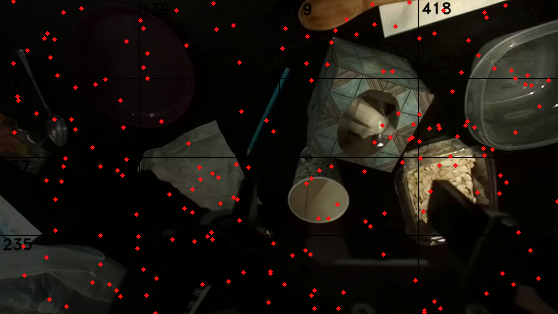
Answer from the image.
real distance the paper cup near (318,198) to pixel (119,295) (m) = 0.457
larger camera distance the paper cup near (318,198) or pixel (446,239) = paper cup near (318,198)
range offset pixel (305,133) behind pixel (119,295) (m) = 0.452
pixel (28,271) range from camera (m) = 0.403
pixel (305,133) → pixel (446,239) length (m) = 0.400
